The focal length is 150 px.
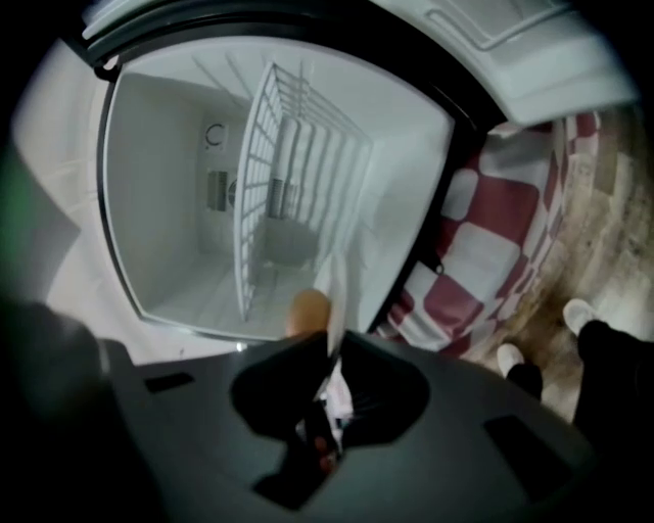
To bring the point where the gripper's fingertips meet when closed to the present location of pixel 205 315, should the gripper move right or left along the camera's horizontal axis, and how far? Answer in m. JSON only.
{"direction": "left", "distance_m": 0.204}

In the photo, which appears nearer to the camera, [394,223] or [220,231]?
[394,223]

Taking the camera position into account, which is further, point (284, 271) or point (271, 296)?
point (284, 271)

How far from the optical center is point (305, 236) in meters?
0.37

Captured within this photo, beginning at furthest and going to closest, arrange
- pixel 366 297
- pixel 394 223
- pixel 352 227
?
pixel 352 227 → pixel 366 297 → pixel 394 223

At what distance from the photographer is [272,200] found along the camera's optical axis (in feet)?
1.04

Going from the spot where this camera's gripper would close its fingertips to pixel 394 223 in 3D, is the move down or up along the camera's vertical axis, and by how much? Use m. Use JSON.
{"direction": "up", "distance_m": 0.103}

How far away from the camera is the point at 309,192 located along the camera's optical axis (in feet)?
1.06

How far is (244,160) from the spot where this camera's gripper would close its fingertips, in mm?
175

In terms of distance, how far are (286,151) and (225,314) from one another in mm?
331

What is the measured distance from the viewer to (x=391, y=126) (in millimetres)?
187

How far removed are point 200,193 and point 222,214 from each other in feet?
0.23

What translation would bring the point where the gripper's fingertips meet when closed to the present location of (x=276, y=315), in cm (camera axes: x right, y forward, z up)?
(-9.0, 15.5, -5.2)

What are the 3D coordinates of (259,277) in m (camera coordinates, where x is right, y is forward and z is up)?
(-0.164, 0.335, -0.046)

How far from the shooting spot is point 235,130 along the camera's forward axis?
22.9cm

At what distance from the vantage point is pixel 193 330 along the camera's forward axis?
18.9 cm

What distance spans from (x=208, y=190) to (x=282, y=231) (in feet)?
0.64

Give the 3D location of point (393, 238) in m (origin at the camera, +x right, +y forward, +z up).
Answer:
(0.093, 0.214, 0.027)

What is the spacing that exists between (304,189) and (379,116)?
0.20m

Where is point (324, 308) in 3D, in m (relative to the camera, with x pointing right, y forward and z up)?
(-0.005, 0.138, -0.048)

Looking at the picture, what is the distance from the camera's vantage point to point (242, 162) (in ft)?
0.44

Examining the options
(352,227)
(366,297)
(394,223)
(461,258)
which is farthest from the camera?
(352,227)

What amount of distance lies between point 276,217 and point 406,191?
0.27 metres

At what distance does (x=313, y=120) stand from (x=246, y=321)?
381 millimetres

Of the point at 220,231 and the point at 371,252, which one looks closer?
the point at 371,252

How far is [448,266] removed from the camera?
0.17 meters

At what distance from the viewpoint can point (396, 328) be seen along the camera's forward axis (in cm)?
24.2
